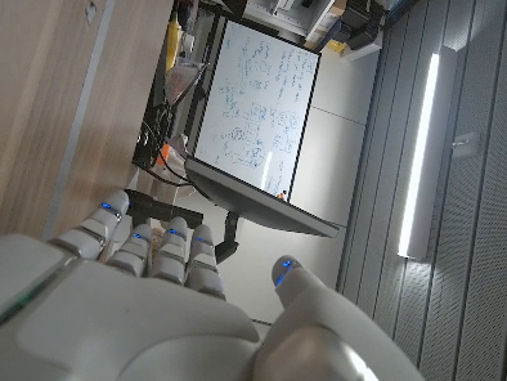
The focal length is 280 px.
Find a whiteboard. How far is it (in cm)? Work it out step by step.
Pixel: (250, 133)
Opposite edges: (208, 97), (304, 121)
Size in the image = sqrt((304 - 208)^2 + (121 - 97)^2) = 99 px
Real size ≈ 76.3 cm
Distance = focal length * real size / size in the image = 280 * 76.3 / 99 = 215.8 cm
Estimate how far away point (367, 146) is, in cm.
246.7
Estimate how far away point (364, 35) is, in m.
2.346
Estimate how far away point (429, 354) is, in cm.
152.0
